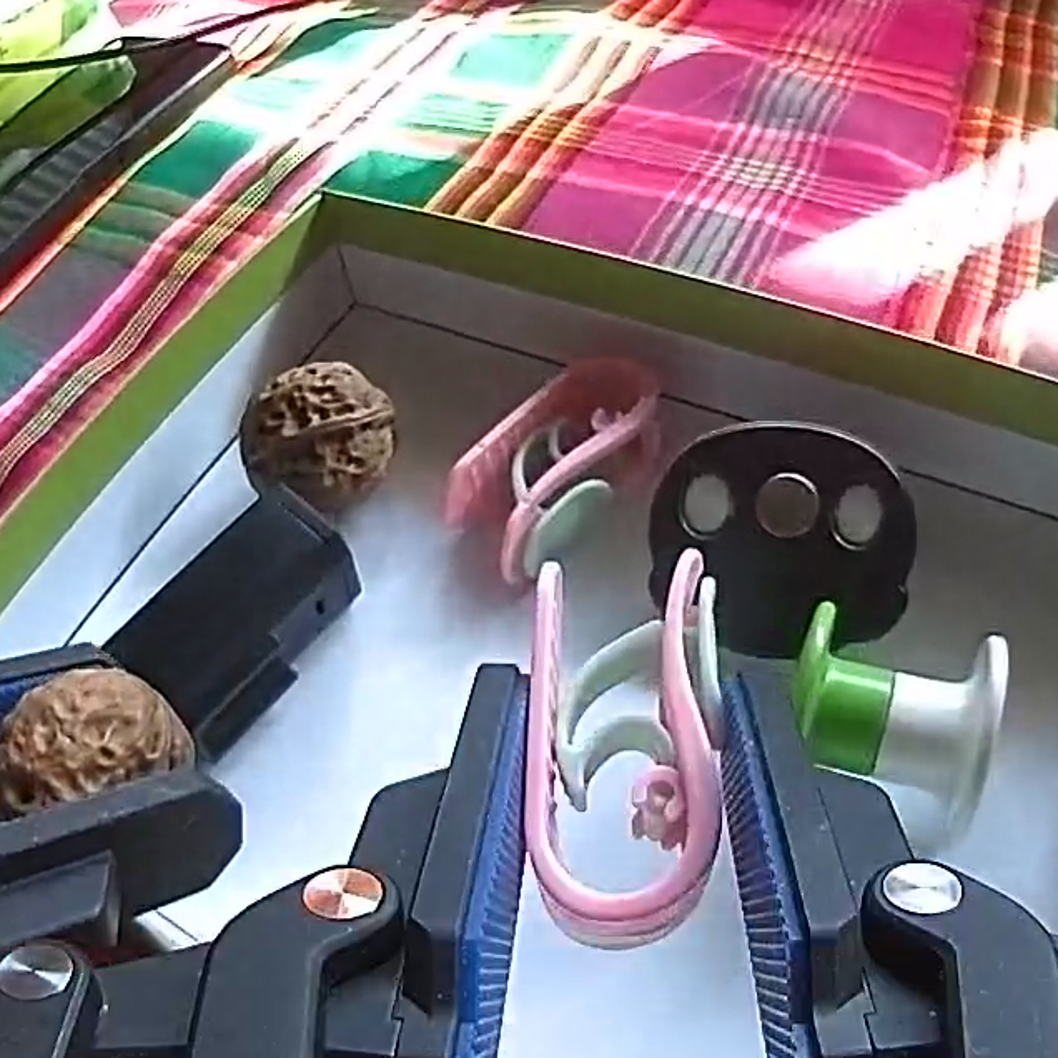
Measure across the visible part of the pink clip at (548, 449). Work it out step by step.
True size ≈ 2.5 cm
Endpoints: (511, 412), (603, 504)
Size in the image = √((603 − 511)² + (504 − 412)²) = 130 px
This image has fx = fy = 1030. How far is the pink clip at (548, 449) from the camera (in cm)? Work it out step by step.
Distance = focal length × true size ÷ size in the image = 1030 × 2.5 ÷ 130 = 19.8 cm
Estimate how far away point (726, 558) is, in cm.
17.2
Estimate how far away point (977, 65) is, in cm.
31.0
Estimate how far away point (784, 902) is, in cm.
7.8
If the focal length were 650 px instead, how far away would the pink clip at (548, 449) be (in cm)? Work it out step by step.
Distance = focal length × true size ÷ size in the image = 650 × 2.5 ÷ 130 = 12.5 cm
